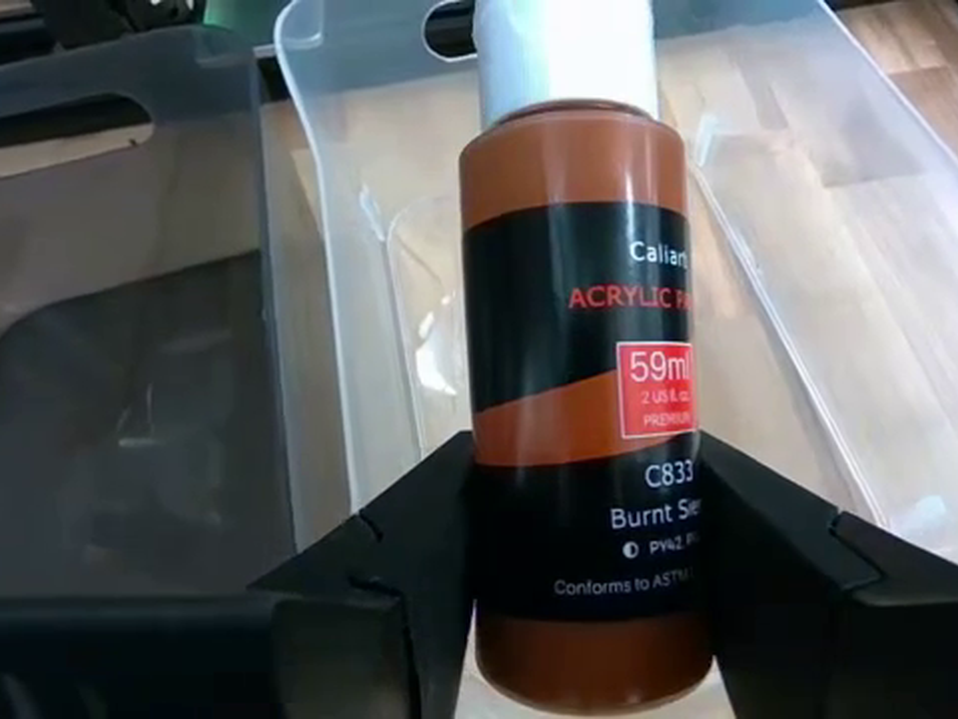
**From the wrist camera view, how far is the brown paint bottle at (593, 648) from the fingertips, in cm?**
I'd put it at 3.4 centimeters.

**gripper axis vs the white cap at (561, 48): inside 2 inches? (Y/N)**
N

